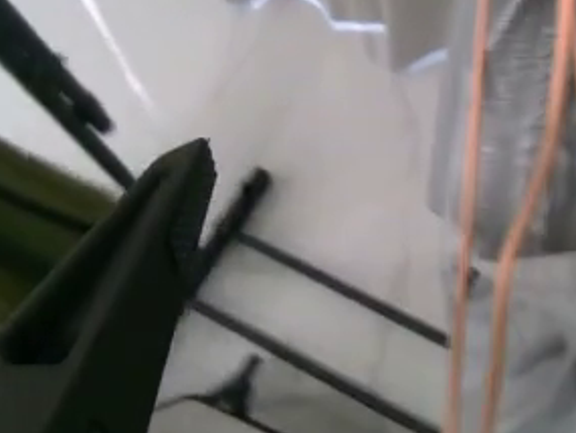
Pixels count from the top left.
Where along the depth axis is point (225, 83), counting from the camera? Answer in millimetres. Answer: 1398 millimetres
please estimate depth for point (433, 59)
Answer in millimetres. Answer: 1304 millimetres
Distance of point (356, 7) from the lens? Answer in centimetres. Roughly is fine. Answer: 134 centimetres
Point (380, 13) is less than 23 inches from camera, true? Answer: no
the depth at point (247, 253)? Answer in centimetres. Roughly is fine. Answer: 124 centimetres
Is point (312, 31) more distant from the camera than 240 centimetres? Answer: no
